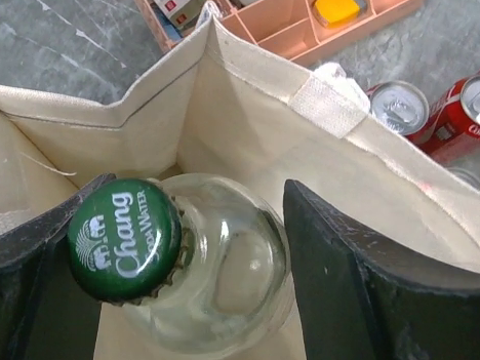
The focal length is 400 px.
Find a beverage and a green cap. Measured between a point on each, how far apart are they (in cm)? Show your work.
Beverage: at (186, 249), depth ≈ 9.4 cm
Green cap: at (124, 229), depth ≈ 8.4 cm
Gap across the image ≈ 1.4 cm
Depth gap = 9.4 − 8.4 = 1.0 cm
Straight-line distance = √(gap across the image² + depth gap²) = √(1.4² + 1.0²) = 1.7 cm
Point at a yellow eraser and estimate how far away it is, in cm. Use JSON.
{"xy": [342, 3], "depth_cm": 48.3}
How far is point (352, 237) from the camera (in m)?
0.093
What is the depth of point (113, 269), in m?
0.081
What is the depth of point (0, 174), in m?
0.187
